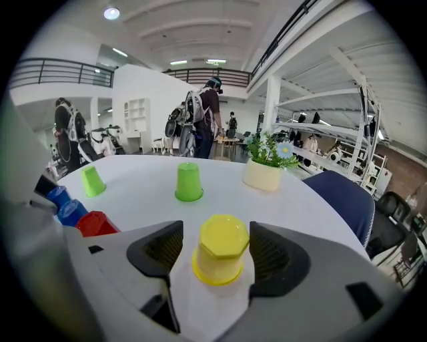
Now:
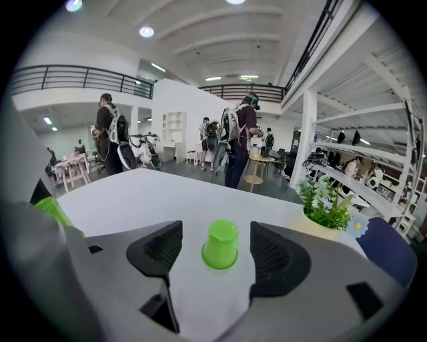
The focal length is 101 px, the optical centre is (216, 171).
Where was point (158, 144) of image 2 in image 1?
[121, 136]
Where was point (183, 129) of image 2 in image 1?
[147, 116]
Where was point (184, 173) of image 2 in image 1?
hidden
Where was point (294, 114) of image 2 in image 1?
[259, 99]
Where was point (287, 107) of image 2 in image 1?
[252, 92]
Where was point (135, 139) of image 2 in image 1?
[97, 134]
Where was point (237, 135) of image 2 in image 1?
[202, 117]
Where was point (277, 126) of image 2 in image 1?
[243, 110]
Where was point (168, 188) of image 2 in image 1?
[139, 164]
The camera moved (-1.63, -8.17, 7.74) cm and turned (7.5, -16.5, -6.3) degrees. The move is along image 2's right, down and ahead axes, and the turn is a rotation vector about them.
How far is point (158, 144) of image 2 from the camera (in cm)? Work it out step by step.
Same point in image 1: (121, 136)
Lens distortion: too large to triangulate
Depth ≈ 371.9 cm
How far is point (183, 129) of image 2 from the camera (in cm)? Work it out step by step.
Same point in image 1: (147, 116)
Lens distortion: too large to triangulate
Depth ≈ 362.6 cm
